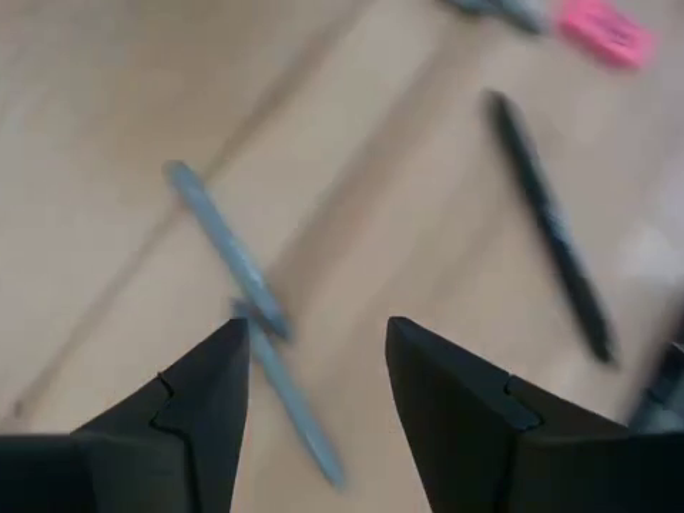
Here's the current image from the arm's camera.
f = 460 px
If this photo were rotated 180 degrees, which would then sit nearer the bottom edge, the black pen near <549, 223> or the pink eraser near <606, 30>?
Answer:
The pink eraser
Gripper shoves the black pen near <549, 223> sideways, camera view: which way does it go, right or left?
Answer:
Right
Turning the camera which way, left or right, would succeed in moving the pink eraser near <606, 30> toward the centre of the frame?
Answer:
Right
